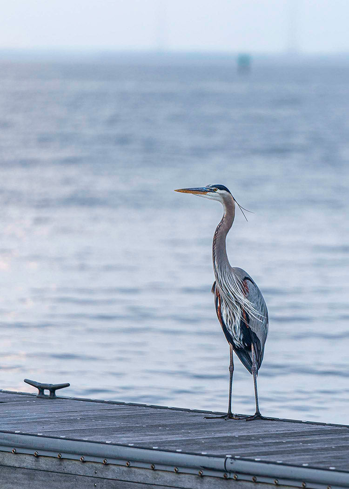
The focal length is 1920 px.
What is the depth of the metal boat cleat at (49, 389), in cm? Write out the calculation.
Opposite edges: (23, 381), (69, 385)
Actual size ≈ 37.6 cm
Size in pixels = sqrt((69 - 23)^2 + (385 - 381)^2) = 46 px
Depth = focal length * actual size / size in pixels = 1920 * 37.6 / 46 = 1569.4 cm
